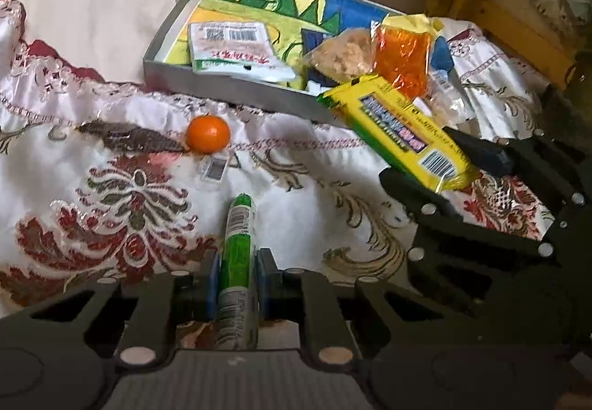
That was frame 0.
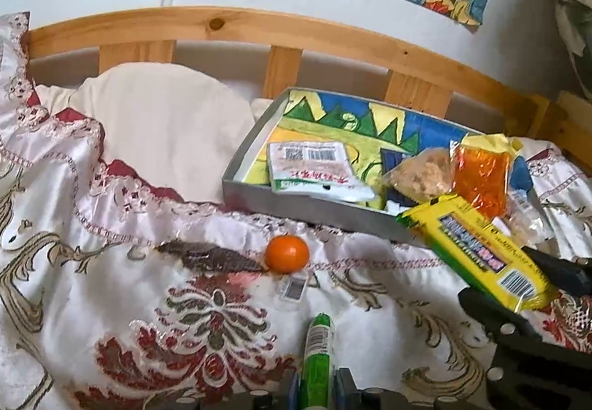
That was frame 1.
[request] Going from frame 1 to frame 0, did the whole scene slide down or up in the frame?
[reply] up
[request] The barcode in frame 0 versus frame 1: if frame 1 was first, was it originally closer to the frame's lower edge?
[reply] yes
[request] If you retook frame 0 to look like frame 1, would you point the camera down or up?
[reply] up
